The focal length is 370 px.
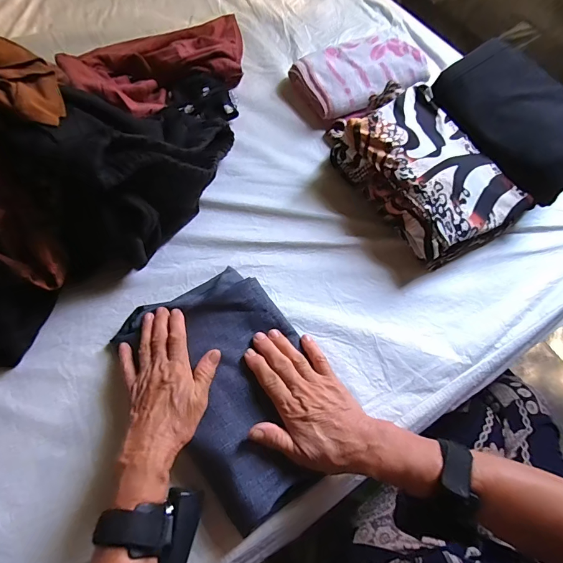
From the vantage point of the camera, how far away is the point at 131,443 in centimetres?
34.3

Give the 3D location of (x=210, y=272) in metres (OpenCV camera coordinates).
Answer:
(-0.095, -0.012, 0.498)

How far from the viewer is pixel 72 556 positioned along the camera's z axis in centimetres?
36.4

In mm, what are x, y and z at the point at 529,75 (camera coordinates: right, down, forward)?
(399, -331, 599)

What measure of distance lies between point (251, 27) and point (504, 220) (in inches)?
23.77

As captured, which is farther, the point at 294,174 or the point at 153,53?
the point at 153,53

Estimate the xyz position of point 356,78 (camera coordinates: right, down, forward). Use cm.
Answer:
(12.3, -33.3, 60.8)

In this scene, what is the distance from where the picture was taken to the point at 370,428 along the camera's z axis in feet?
1.20

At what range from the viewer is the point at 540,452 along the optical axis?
0.52m

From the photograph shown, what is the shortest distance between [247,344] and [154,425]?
12.7 cm

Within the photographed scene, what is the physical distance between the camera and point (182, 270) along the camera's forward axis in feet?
1.64

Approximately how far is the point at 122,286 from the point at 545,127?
62.1 cm

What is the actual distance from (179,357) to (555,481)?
0.37 metres

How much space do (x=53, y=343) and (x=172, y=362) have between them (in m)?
0.17

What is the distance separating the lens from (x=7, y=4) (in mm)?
752

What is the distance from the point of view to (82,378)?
1.429 ft

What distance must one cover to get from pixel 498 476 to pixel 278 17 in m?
0.85

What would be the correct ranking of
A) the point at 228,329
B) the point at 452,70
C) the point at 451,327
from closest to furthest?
the point at 228,329 → the point at 451,327 → the point at 452,70

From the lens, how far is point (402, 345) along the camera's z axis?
0.46 metres

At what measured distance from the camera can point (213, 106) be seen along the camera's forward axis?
1.961ft

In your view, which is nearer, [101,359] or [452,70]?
[101,359]

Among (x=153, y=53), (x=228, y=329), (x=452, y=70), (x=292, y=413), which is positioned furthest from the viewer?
(x=153, y=53)
